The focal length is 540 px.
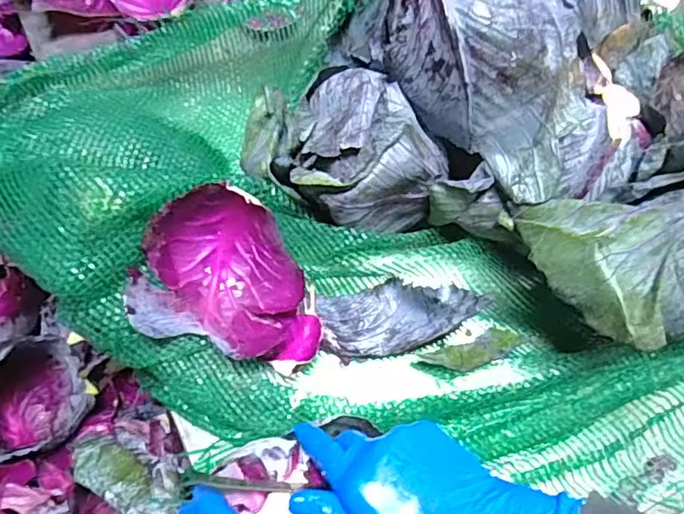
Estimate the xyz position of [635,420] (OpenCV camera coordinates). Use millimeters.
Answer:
(216, 120, 394)

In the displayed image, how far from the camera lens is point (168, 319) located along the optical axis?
0.42 metres

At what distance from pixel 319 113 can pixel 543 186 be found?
0.18 metres

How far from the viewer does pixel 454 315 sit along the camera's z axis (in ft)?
1.40

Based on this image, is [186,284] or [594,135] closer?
[594,135]

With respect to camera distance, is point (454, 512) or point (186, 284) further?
point (186, 284)

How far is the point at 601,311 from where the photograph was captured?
36.8 centimetres

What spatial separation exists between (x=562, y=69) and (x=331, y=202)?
187 mm

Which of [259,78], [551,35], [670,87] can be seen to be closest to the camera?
[551,35]

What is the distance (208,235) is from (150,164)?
3.02 inches

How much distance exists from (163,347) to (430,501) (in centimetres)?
23.1

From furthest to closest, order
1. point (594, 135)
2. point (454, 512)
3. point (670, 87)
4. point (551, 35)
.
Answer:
1. point (670, 87)
2. point (594, 135)
3. point (551, 35)
4. point (454, 512)

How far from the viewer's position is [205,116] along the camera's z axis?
0.53 metres

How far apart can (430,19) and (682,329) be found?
27.6 cm

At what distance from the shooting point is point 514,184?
397mm

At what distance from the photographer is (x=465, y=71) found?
0.35 meters

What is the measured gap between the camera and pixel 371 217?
437 mm

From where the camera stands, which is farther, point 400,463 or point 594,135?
point 594,135

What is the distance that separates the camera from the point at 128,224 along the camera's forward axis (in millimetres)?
396

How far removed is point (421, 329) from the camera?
1.458 ft

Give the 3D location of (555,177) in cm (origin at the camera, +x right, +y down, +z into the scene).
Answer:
(15.5, -5.7, 38.9)

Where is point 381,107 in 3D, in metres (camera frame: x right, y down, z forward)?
(0.029, -0.109, 0.390)

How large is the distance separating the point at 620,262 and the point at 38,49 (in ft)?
1.93
